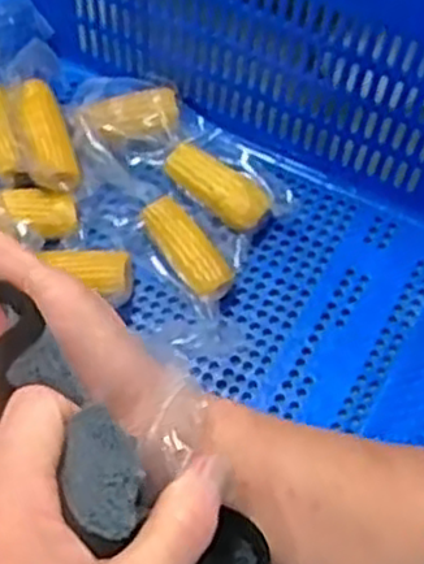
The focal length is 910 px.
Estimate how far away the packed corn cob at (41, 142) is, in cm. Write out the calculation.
Opposite edges: (28, 79), (59, 192)
True span: about 11.4 cm
Span in the image = sqrt((59 - 28)^2 + (192 - 79)^2) = 117 px
Distance = focal length * true span / span in the image = 910 * 11.4 / 117 = 88.7 cm
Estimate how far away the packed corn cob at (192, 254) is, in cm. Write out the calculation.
Opposite edges: (147, 204), (225, 294)
True span: about 11.7 cm
Span in the image = sqrt((225 - 147)^2 + (294 - 204)^2) = 119 px
Distance = focal length * true span / span in the image = 910 * 11.7 / 119 = 89.5 cm
